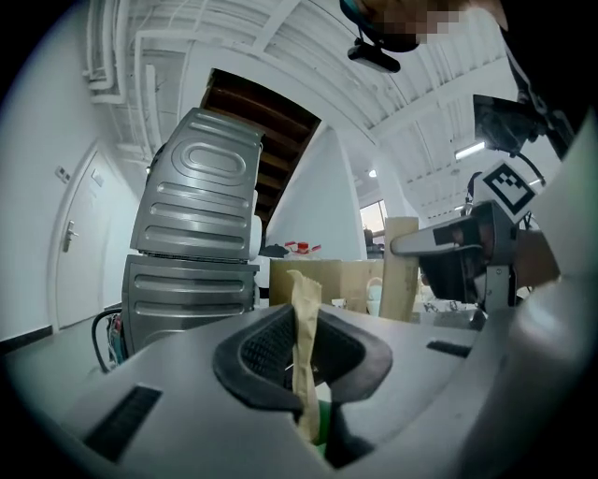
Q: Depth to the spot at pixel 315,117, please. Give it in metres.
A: 1.35m
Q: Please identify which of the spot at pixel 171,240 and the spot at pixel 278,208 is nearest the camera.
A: the spot at pixel 171,240
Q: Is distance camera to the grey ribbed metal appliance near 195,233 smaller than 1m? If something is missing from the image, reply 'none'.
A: yes
